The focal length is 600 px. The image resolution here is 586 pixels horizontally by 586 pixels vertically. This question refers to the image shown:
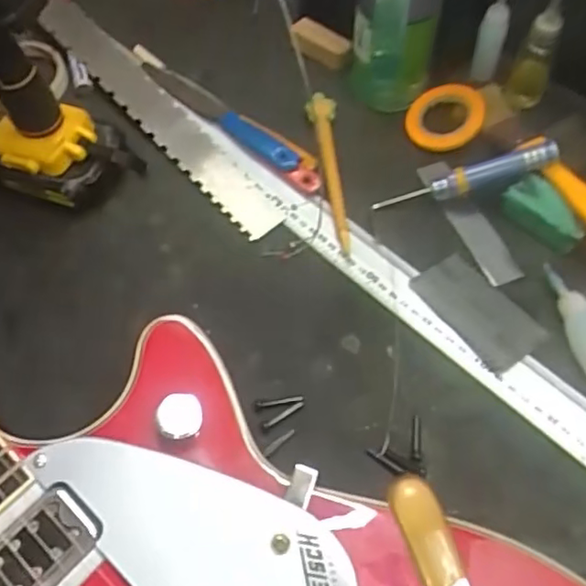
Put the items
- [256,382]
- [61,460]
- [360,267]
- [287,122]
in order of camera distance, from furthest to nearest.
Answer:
[287,122] → [360,267] → [256,382] → [61,460]

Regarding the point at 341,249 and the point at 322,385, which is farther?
the point at 341,249

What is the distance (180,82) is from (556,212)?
1.082 ft

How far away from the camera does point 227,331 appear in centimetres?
40.7

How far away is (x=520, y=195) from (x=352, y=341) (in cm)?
16.2

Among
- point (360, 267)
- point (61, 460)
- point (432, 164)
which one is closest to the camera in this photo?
point (61, 460)

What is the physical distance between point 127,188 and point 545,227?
0.314 metres

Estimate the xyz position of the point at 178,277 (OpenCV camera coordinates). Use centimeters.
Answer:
(-8.3, -1.1, 43.5)

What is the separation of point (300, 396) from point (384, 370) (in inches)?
2.32

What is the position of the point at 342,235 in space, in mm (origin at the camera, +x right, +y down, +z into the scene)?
(36, -42, 439)

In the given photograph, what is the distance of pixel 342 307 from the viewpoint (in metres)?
0.423

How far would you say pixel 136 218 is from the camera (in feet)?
1.478

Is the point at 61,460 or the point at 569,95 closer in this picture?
the point at 61,460

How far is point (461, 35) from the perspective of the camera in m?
0.510

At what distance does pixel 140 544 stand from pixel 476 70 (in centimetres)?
45.0

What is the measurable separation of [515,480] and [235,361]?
0.614 ft

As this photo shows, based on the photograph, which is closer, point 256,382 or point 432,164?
point 256,382

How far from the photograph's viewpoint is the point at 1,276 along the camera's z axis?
17.32 inches

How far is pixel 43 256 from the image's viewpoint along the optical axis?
17.40 inches

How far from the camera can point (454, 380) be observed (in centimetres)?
39.3

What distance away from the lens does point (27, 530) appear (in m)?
0.264

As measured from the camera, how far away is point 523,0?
450 millimetres

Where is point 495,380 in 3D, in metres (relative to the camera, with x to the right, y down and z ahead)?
(0.131, 0.056, 0.388)
